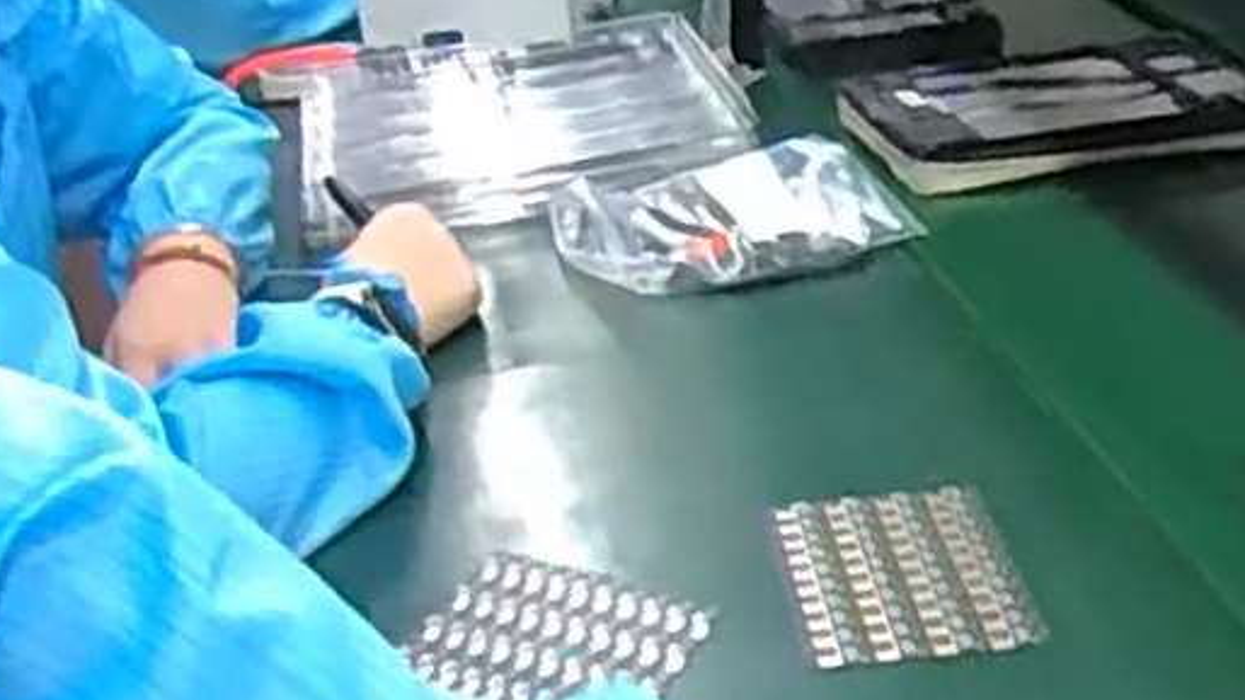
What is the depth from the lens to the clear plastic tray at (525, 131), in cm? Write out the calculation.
Edge pixels: (301, 157), (749, 99)
Real span across the view ≈ 29.6 cm
Span in pixels = √((749 − 301)² + (157 − 99)²) = 452 px
Focal length ≈ 1660 px
Distance from the camera = focal length × real span ÷ span in pixels = 1660 × 29.6 ÷ 452 = 108.7 cm
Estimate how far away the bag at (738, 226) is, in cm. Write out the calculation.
Edge pixels: (558, 256), (892, 191)
Real span across the view ≈ 18.8 cm
Span in pixels = √((892 − 558)² + (256 − 191)²) = 340 px
Distance from the camera = focal length × real span ÷ span in pixels = 1660 × 18.8 ÷ 340 = 91.8 cm
